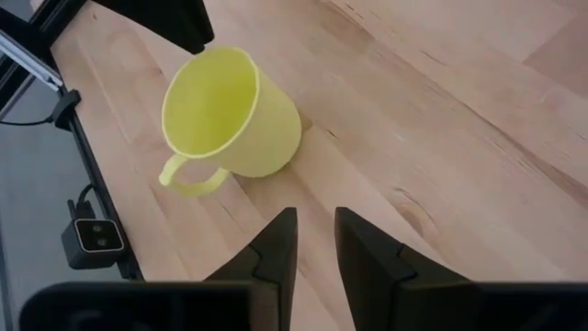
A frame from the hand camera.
I want the one farther from the camera, pixel (x=223, y=39) or pixel (x=294, y=70).
The farther one is pixel (x=223, y=39).
How far does pixel (x=97, y=205) lie from the point of view of this shot?
Approximately 0.367 meters.
How far does the camera sit from pixel (x=469, y=188)?
Somewhere near 0.207 meters.
